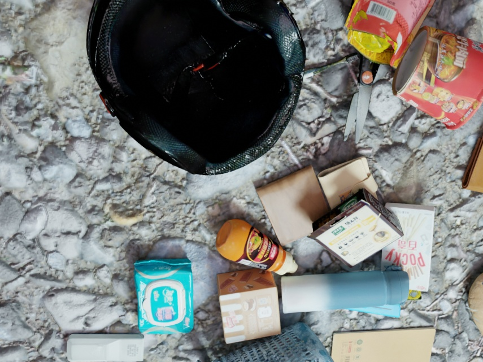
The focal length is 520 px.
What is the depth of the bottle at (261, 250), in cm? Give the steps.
Opposite edges: (223, 223), (294, 272)
Physical size across the line of sight ~ 14.3 cm
Size in the image = sqrt((294 - 223)**2 + (272 - 223)**2) = 86 px
Distance from the camera = focal length * physical size / size in the image = 520 * 14.3 / 86 = 86.5 cm
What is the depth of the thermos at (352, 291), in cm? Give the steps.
Opposite edges: (281, 295), (408, 286)
Physical size across the line of sight ~ 22.0 cm
Size in the image = sqrt((408 - 281)**2 + (295 - 286)**2) = 127 px
Distance from the camera = focal length * physical size / size in the image = 520 * 22.0 / 127 = 90.1 cm
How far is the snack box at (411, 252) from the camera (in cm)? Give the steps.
Opposite edges: (417, 204), (409, 290)
Physical size across the line of sight ~ 15.0 cm
Size in the image = sqrt((417 - 409)**2 + (290 - 204)**2) = 86 px
Distance from the camera = focal length * physical size / size in the image = 520 * 15.0 / 86 = 90.7 cm
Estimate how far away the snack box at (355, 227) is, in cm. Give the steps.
Opposite edges: (328, 251), (387, 208)
Physical size across the line of sight ~ 12.1 cm
Size in the image = sqrt((387 - 328)**2 + (251 - 208)**2) = 73 px
Distance from the camera = focal length * physical size / size in the image = 520 * 12.1 / 73 = 86.2 cm
